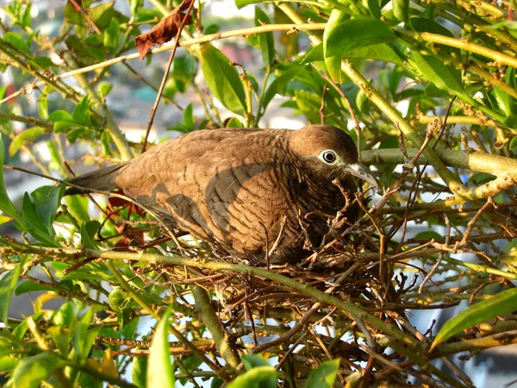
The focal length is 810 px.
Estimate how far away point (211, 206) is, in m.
0.561
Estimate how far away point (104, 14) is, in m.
0.663
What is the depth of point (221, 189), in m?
0.559
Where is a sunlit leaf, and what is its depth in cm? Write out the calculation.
Position in the image: (223, 79)
Opposite edges: (205, 46), (242, 114)
Size in the image = √((242 - 205)² + (114 - 46)²) = 77 px
True size ≈ 5.5 cm
Depth = focal length · true size / size in the image = 810 · 5.5 / 77 = 57.9 cm
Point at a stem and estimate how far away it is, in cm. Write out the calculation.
Position in the image: (214, 326)
Opposite edges: (194, 285), (235, 367)
Size in the image = √((235 - 194)² + (367 - 285)²) = 92 px
True size ≈ 5.3 cm
Depth = focal length · true size / size in the image = 810 · 5.3 / 92 = 46.7 cm
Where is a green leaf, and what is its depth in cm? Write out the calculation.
Position in the image: (359, 53)
Opposite edges: (303, 57), (401, 53)
Size in the image = √((401 - 303)² + (57 - 53)²) = 98 px
True size ≈ 5.4 cm
Depth = focal length · true size / size in the image = 810 · 5.4 / 98 = 44.6 cm
